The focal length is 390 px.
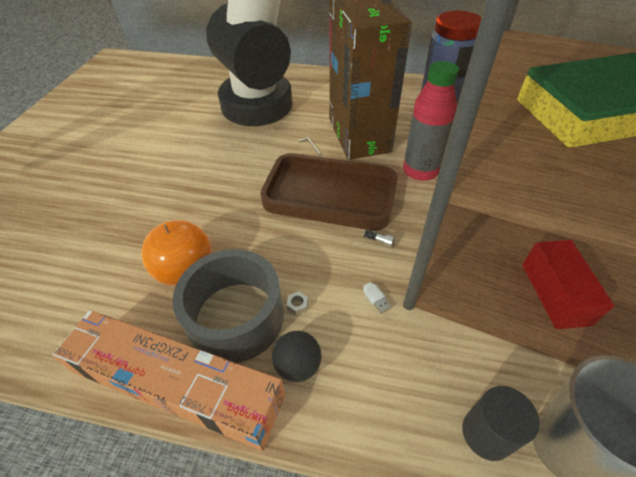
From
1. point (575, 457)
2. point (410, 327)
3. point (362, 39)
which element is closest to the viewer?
point (575, 457)

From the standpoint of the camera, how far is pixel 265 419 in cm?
28.8

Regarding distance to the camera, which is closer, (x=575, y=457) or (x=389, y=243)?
(x=575, y=457)

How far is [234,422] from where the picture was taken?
286 millimetres

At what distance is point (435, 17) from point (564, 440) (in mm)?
681

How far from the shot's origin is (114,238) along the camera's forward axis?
0.453 meters

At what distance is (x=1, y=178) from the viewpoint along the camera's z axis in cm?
52.6

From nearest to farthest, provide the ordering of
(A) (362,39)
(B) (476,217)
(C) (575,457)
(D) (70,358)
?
(C) (575,457) → (D) (70,358) → (A) (362,39) → (B) (476,217)

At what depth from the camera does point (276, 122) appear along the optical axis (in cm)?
59.9

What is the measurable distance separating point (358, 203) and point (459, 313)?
177 millimetres

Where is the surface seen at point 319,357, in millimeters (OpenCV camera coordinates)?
(2, 99, 328)

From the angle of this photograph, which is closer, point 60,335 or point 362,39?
point 60,335

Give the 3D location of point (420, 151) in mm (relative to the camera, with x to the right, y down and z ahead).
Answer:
(124, -105, 475)

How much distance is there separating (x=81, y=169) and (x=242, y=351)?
1.225 ft

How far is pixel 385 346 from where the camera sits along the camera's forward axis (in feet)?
1.186

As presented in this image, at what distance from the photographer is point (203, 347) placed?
0.338 metres

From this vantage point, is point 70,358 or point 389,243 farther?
point 389,243

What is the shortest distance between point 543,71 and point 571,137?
0.208 ft

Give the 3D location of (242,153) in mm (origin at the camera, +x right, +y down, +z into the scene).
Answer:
(-106, -118, 550)

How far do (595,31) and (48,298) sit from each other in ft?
2.894

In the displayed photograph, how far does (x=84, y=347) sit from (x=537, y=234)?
0.454 metres

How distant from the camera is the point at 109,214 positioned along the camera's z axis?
0.479 m

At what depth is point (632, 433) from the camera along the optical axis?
27.4 cm
